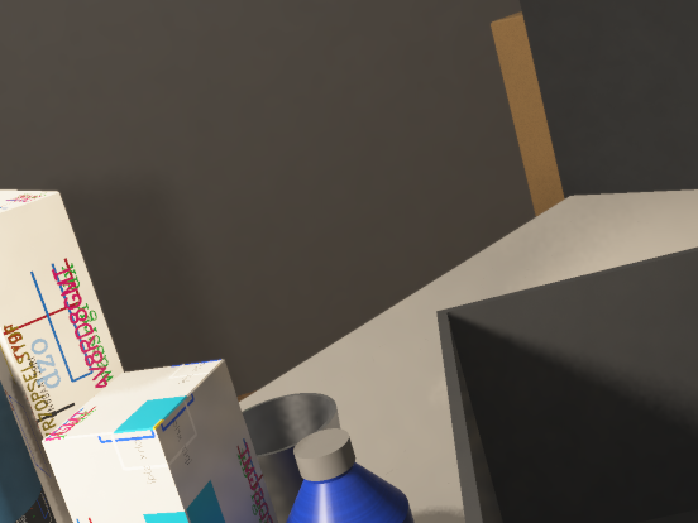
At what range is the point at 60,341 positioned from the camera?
51.1cm

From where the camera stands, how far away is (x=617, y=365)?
0.563 metres

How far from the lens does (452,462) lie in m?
0.738

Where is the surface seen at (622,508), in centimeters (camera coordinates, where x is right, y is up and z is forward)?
(17.3, -15.6, 59.0)

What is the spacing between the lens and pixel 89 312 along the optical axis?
1.702ft

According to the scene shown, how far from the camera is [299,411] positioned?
25.90 inches

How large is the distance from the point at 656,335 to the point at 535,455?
0.106 meters

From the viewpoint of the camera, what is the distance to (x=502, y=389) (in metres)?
0.571

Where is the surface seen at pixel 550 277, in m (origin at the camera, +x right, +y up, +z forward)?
(0.234, -0.018, 1.078)

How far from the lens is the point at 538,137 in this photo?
212.2 cm

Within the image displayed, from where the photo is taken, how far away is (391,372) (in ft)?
3.096

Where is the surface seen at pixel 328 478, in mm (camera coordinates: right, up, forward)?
(-11, -110, 473)

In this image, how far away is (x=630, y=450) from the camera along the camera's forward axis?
0.578 metres
